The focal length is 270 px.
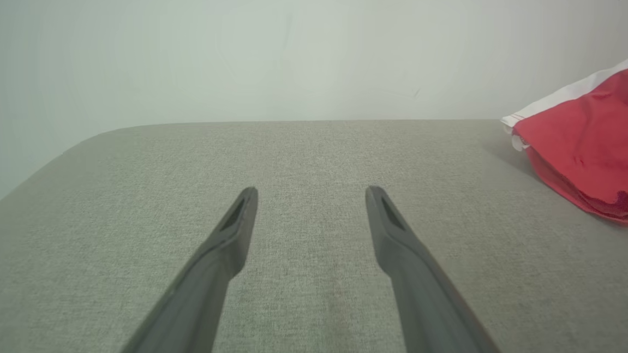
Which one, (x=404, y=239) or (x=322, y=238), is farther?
(x=322, y=238)

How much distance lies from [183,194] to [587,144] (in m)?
0.399

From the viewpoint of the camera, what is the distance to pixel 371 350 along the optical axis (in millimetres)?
147

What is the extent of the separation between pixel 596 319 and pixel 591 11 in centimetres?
67.1

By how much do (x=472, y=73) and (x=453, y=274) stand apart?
0.539 metres

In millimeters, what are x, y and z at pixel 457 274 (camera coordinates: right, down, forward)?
(101, 69, 184)

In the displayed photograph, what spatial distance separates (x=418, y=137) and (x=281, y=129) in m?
0.188

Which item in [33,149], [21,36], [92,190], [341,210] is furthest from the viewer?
[33,149]

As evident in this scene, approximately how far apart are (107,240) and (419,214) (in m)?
0.260

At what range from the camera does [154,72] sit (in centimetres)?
51.9

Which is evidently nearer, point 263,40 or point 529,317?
point 529,317

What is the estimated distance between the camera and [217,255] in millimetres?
75

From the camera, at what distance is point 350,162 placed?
294mm

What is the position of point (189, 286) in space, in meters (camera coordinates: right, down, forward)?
(-0.031, 0.028, 0.064)

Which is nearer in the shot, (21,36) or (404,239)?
(404,239)

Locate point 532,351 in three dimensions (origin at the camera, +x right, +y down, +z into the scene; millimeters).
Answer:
(129, 103, 147)

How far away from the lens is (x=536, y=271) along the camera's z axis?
0.186m

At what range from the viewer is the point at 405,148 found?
0.328 m

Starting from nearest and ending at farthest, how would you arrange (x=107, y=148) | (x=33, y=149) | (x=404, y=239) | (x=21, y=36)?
1. (x=404, y=239)
2. (x=107, y=148)
3. (x=21, y=36)
4. (x=33, y=149)

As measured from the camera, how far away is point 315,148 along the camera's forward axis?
1.058 feet

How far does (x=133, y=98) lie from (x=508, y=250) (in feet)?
2.174

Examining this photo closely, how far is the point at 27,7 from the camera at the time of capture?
0.437 meters

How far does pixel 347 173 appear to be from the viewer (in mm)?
275
